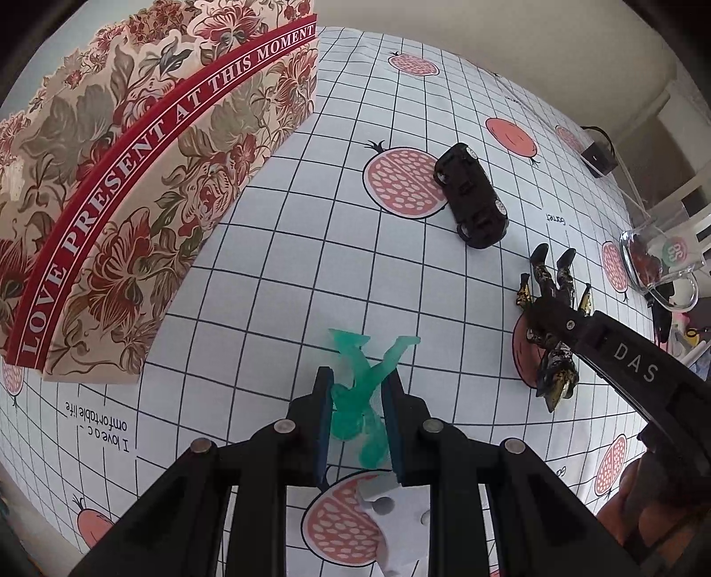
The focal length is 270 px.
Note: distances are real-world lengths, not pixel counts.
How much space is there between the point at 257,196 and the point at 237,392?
0.112 metres

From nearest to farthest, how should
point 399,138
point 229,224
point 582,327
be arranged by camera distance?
point 582,327
point 229,224
point 399,138

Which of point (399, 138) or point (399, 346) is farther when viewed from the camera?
point (399, 138)

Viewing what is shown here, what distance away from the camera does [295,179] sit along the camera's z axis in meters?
0.155

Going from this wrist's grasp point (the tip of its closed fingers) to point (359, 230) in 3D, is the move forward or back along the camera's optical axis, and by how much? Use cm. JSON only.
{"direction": "forward", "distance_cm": 2.1}

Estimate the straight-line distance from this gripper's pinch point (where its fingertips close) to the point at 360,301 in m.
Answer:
0.038

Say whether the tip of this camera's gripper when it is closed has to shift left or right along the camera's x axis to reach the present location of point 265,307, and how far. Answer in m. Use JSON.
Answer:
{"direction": "left", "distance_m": 0.044}

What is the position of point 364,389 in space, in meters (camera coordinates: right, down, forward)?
(0.005, 0.037, 0.116)

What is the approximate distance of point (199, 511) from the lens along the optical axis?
0.136 ft

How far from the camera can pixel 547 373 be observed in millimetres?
128

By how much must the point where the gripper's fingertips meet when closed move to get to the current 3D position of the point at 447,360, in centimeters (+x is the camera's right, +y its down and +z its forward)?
(5.1, -0.4, 1.0)

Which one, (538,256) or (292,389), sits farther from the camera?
(538,256)

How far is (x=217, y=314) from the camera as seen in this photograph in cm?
12.9

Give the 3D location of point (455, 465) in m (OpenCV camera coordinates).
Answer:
(0.027, 0.042, 0.059)

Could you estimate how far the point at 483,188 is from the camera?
14.0 cm

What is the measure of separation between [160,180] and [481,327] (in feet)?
0.579

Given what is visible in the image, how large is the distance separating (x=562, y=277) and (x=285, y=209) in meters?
0.185

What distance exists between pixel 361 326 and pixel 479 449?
84mm

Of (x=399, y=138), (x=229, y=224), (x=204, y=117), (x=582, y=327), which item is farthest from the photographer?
(x=399, y=138)

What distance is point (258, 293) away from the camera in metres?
0.135

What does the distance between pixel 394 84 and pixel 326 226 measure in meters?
0.188

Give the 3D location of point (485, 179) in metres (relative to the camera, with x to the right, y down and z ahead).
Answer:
(0.079, -0.076, 0.139)

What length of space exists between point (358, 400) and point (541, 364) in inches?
4.50

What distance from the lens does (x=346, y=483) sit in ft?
0.382

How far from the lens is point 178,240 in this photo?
109mm

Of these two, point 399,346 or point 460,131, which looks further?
point 460,131

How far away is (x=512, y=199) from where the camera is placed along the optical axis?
181 millimetres
